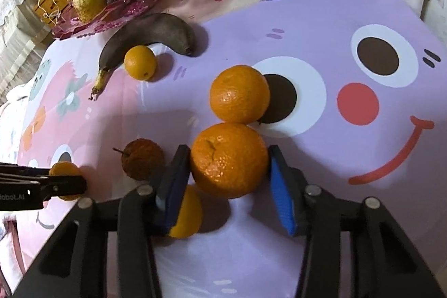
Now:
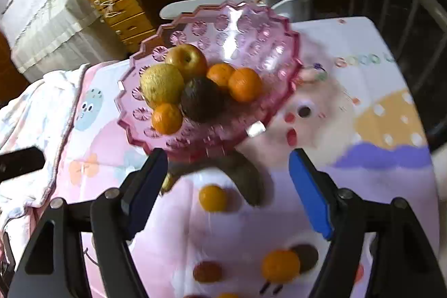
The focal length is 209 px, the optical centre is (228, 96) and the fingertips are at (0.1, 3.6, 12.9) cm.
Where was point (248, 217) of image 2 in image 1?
[185, 69]
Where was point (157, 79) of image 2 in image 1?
out of view
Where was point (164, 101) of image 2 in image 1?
[90, 3]
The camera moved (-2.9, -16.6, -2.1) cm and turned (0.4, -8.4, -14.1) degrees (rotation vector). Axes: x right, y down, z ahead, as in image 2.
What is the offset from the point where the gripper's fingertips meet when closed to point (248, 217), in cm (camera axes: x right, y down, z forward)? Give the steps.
Match in image 1: (185, 69)
Lens distortion: too large to triangulate
Depth ≈ 21.0 cm
Right of the camera ≈ 2.4 cm
Down from the camera ≈ 13.9 cm
From the fingertips = (right, down, depth) - fingertips = (2.4, 13.9, 21.0) - (0.1, 3.6, 12.9) = (2.3, 10.3, 8.1) cm
Would closing now pinch that exact spot? no
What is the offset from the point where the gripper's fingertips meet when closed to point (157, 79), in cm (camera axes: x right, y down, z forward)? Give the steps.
Match in image 1: out of view, so can't triangulate
Depth ≈ 25.3 cm
Right of the camera ≈ -8.9 cm
Down from the camera ≈ -2.0 cm
From the fingertips = (right, down, depth) - fingertips = (-8.9, -2.0, 25.3) - (0.1, 3.6, 12.9) = (-9.0, -5.6, 12.4) cm
Would closing now pinch that exact spot? no
